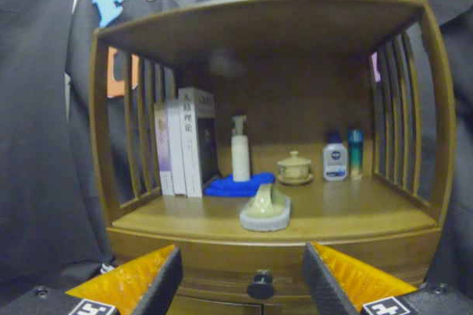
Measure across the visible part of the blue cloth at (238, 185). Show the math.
Real size ≈ 13.5 cm
Edges: (205, 188), (265, 184)
Size in pixels = √((265 - 205)² + (188 - 184)²) = 60 px
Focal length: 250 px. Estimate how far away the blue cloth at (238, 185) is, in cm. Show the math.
Distance = focal length × real size / size in pixels = 250 × 13.5 / 60 = 56.2 cm
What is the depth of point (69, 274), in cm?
87.6
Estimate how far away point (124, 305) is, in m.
0.07
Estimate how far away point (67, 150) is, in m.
0.99
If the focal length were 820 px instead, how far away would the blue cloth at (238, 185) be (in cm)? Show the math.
Distance = focal length × real size / size in pixels = 820 × 13.5 / 60 = 184.5 cm
